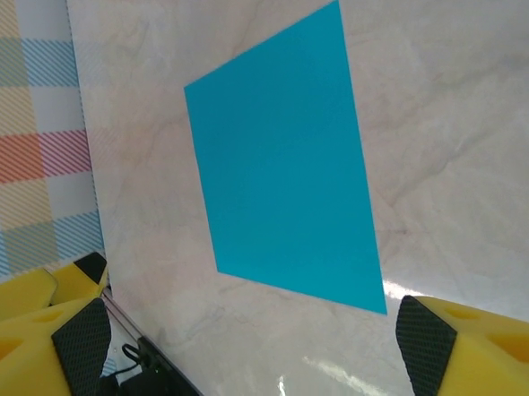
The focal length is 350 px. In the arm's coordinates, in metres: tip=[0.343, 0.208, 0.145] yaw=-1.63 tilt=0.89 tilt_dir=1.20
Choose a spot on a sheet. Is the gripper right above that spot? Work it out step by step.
Sheet: pixel (282, 155)
Spot straight below the gripper: (455, 212)
Gap right in the image ≈ -0.123 m
Gap up in the image ≈ 0.017 m
Image right, in the arm's axes = (cos(yaw), sin(yaw)) = (cos(-1.63), sin(-1.63)) = (-0.059, -0.998)
Image up, in the arm's axes = (-sin(yaw), cos(yaw)) = (0.998, -0.059)
Move = gap right · image right + gap up · image up = -0.123 · (-0.059, -0.998) + 0.017 · (0.998, -0.059) = (0.024, 0.122) m
Target = tip + move = (0.343, 0.208) + (0.024, 0.122) = (0.367, 0.330) m
Distance to move = √(0.024² + 0.122²) = 0.124 m
Lined up (within 0.02 m)? 0.124 ≥ 0.02, so no
